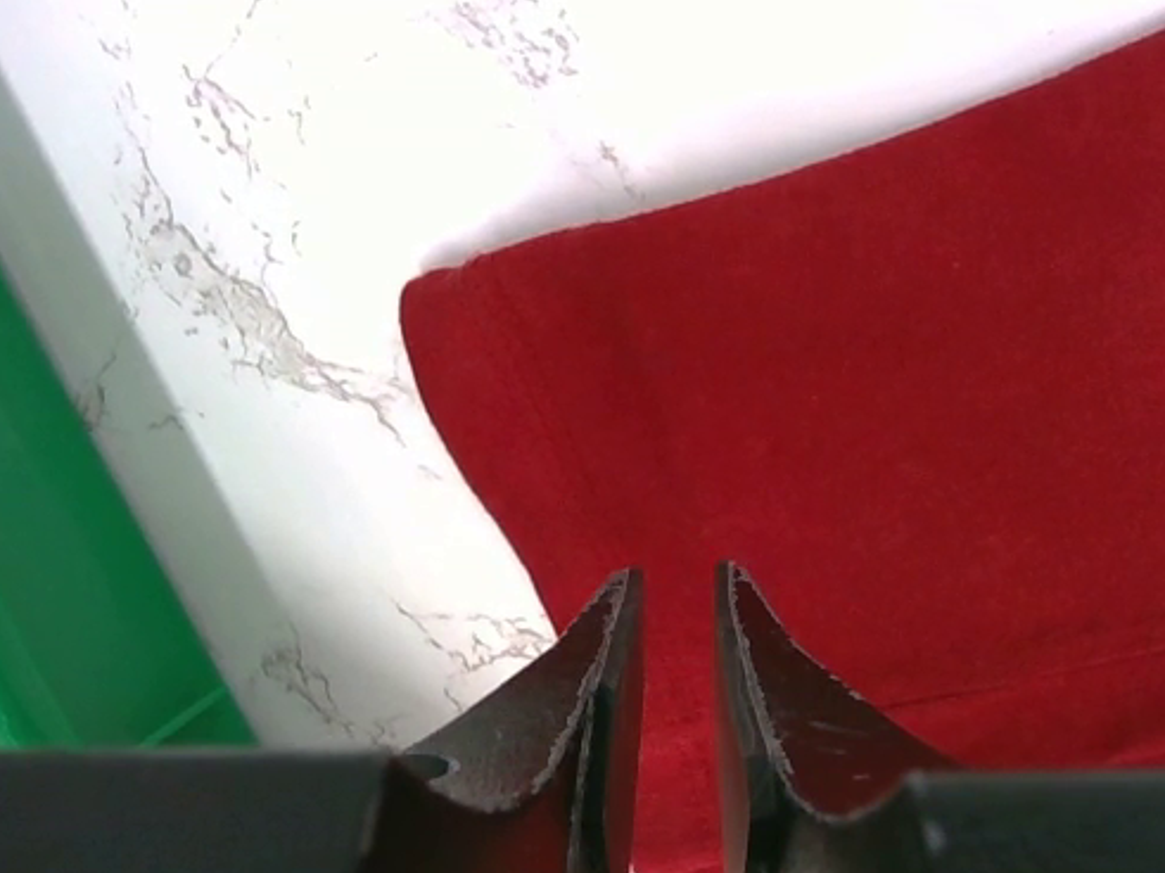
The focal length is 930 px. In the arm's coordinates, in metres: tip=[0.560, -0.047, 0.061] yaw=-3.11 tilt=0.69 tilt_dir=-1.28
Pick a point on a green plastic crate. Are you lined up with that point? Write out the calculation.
Green plastic crate: pixel (51, 629)
Spot straight below the gripper: (717, 524)
Gap right in the image ≈ -0.122 m
Gap up in the image ≈ -0.016 m
Image right, in the arm's axes = (cos(yaw), sin(yaw)) = (cos(-3.11), sin(-3.11)) = (-1.000, -0.032)
Image up, in the arm's axes = (-sin(yaw), cos(yaw)) = (0.032, -1.000)
Move = gap right × image right + gap up × image up = -0.122 × (-1.000, -0.032) + (-0.016) × (0.032, -1.000) = (0.121, 0.020) m
Goal = tip + move = (0.560, -0.047) + (0.121, 0.020) = (0.681, -0.027) m
Length of the move = √(0.121² + 0.020²) = 0.123 m
Lined up (within 0.02 m)? 0.123 ≥ 0.02, so no
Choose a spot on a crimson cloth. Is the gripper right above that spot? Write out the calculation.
Crimson cloth: pixel (1038, 387)
Spot straight below the gripper: (717, 524)
Gap right in the image ≈ 0.060 m
Gap up in the image ≈ 0.029 m
Image right, in the arm's axes = (cos(yaw), sin(yaw)) = (cos(-3.11), sin(-3.11)) = (-1.000, -0.032)
Image up, in the arm's axes = (-sin(yaw), cos(yaw)) = (0.032, -1.000)
Move = gap right × image right + gap up × image up = 0.060 × (-1.000, -0.032) + 0.029 × (0.032, -1.000) = (-0.059, -0.031) m
Goal = tip + move = (0.560, -0.047) + (-0.059, -0.031) = (0.501, -0.078) m
Length of the move = √((-0.059)² + (-0.031)²) = 0.067 m
Lined up (within 0.02 m)? 0.067 ≥ 0.02, so no
